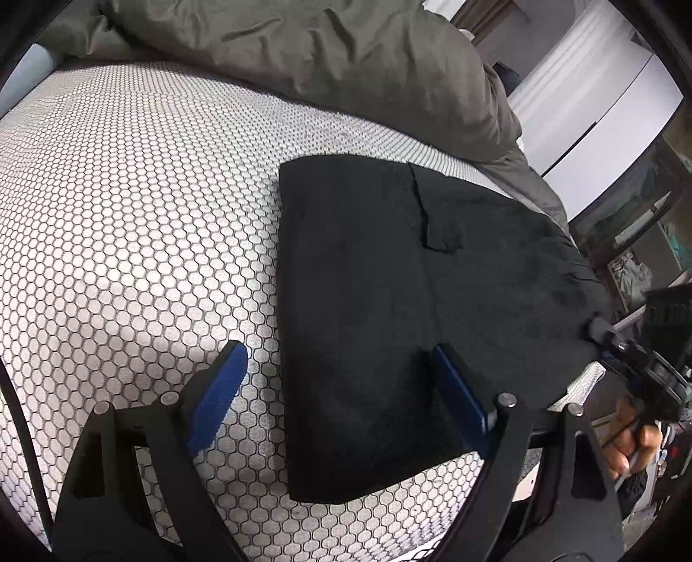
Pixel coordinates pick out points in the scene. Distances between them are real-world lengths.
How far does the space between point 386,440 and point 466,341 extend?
0.258 feet

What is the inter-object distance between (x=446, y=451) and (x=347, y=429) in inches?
2.17

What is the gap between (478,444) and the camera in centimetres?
6.7

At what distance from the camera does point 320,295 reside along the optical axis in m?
0.137

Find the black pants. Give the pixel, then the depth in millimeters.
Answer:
(415, 311), 143 millimeters

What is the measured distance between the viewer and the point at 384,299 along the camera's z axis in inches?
5.57

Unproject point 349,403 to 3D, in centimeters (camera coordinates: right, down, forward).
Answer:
(0.4, 5.9, 11.4)

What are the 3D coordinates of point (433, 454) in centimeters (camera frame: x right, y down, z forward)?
(4.7, 9.1, 10.8)

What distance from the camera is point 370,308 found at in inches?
5.40

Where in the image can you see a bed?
(130, 225)

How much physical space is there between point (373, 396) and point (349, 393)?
1.1cm

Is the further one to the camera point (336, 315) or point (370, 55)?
point (370, 55)

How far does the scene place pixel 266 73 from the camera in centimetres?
36.0

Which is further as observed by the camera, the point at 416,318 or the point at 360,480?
the point at 416,318

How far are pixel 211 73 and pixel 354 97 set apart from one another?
0.274 metres

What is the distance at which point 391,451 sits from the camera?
106 mm

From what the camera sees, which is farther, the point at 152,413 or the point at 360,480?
the point at 360,480

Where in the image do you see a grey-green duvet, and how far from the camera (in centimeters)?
(346, 56), 40.3 centimeters

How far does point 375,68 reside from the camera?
1.358ft

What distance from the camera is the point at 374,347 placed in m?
0.128
